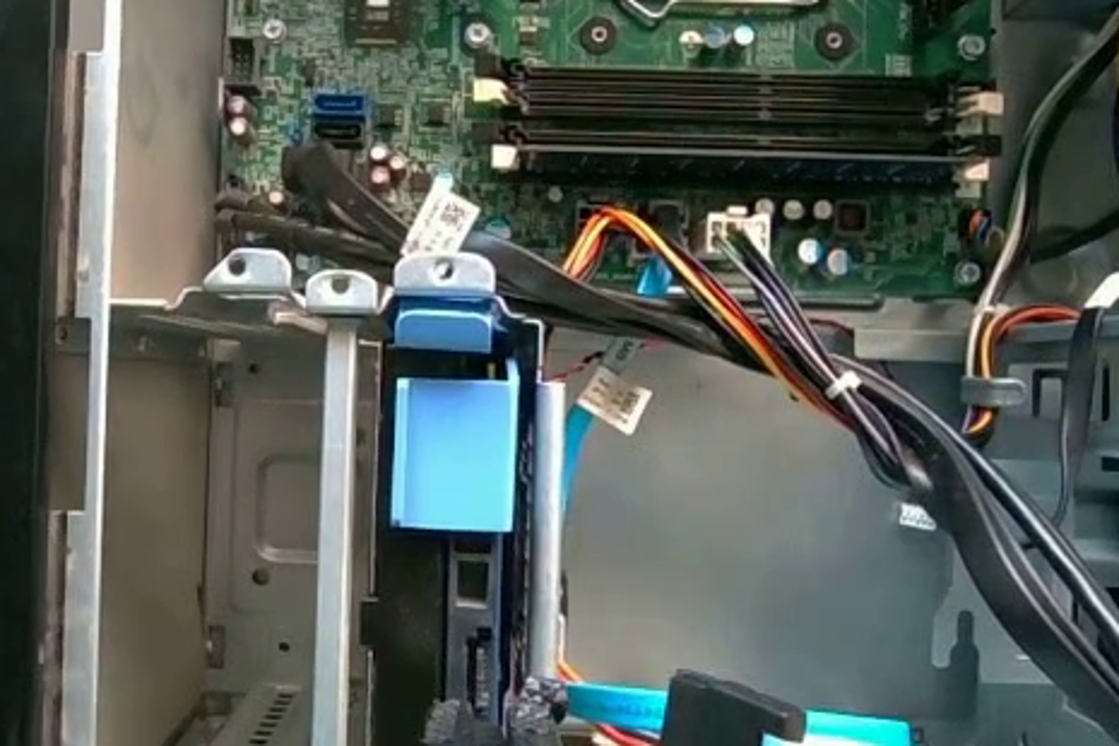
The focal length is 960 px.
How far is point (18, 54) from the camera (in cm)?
15.0
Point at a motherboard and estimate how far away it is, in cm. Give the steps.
Location: (687, 1)
Endpoints: (229, 39), (990, 39)
Size in the image = 990 - 229 = 761 px
Real size ≈ 24.1 cm
Depth = focal length * real size / size in the image = 960 * 24.1 / 761 = 30.4 cm
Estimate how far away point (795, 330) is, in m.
0.25
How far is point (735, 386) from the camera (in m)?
0.32
